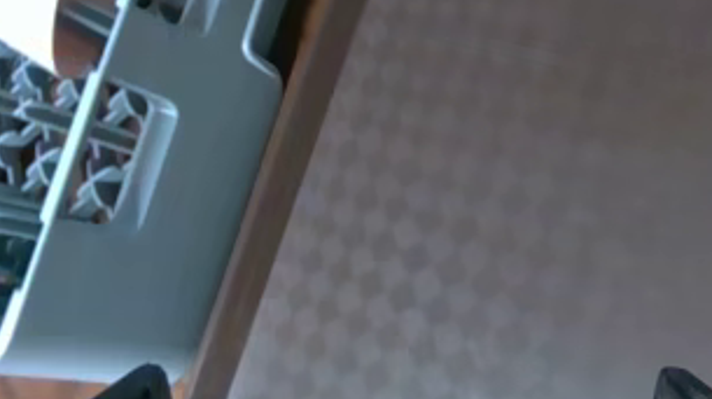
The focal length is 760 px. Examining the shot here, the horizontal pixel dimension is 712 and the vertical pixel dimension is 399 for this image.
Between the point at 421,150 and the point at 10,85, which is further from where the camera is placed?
the point at 10,85

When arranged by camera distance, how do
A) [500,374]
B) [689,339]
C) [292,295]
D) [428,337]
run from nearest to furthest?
[689,339]
[500,374]
[428,337]
[292,295]

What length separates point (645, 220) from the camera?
27.7 cm

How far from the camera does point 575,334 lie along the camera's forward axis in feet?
0.928

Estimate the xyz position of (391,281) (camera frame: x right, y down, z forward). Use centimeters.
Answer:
(1.6, 3.5, 33.2)

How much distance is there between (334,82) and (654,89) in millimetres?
154

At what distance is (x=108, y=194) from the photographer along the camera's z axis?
1.142 ft

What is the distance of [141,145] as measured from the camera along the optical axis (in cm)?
34.6

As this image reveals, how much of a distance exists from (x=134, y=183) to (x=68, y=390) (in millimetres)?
159

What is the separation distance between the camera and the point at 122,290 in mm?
351

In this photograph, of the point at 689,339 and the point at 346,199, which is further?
the point at 346,199

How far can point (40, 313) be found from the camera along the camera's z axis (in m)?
0.324

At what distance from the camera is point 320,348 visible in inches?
13.61

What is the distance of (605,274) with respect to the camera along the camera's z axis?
28.1 cm

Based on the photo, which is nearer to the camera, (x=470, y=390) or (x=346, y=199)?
(x=470, y=390)

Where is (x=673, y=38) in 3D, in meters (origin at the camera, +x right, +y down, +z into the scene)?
(0.123, -0.062, 0.283)

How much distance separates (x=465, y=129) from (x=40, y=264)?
18.5 centimetres

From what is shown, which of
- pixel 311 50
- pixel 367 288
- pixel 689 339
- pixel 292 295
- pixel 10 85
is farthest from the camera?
pixel 10 85

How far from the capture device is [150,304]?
0.365 m

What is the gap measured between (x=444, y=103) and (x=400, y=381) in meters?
0.121

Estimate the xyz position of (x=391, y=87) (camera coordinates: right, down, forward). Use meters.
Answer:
(0.017, -0.053, 0.353)

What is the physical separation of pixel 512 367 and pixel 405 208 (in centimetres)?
8.3
